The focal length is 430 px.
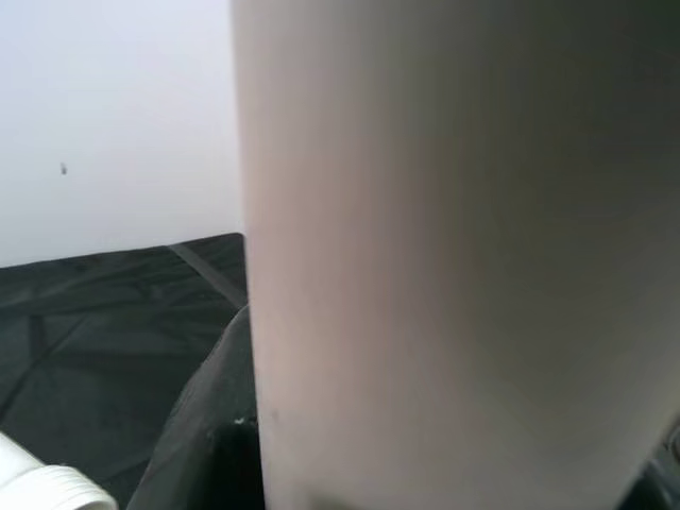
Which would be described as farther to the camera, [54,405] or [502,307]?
[54,405]

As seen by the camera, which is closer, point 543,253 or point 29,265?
point 543,253

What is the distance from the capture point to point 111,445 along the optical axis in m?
0.304

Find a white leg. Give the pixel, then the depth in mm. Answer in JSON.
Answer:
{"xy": [446, 255], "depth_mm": 49}

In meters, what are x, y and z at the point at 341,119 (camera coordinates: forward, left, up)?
(0.049, 0.000, 0.015)

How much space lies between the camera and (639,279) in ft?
0.164

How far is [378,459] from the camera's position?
0.061 m

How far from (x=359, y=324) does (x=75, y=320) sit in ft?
1.596

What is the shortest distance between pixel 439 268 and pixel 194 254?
0.567 metres

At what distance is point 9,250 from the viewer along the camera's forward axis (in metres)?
0.458

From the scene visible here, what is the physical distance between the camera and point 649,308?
51 mm

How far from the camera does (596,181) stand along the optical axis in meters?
0.046

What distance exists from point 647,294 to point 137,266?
56.1 centimetres

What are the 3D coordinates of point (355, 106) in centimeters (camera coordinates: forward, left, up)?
(4.7, -0.2, 1.6)

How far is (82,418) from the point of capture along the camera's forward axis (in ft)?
1.068

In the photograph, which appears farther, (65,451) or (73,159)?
(73,159)

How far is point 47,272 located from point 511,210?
55.5 centimetres

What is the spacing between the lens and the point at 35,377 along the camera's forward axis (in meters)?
0.361
